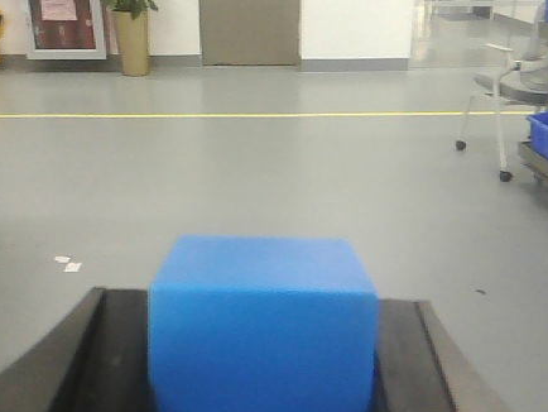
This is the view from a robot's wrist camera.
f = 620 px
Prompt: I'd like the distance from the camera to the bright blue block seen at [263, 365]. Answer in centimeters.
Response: Looks like 11.0 cm.

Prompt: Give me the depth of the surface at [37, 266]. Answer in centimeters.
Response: The camera is 218.3 cm from the surface at [37, 266].

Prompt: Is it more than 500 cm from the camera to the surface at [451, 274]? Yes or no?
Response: No

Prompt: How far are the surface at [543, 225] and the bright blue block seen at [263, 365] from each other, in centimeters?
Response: Just about 260.7 cm.

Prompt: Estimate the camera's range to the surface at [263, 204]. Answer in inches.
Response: Close to 105.7 in.

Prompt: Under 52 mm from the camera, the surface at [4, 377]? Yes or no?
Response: No

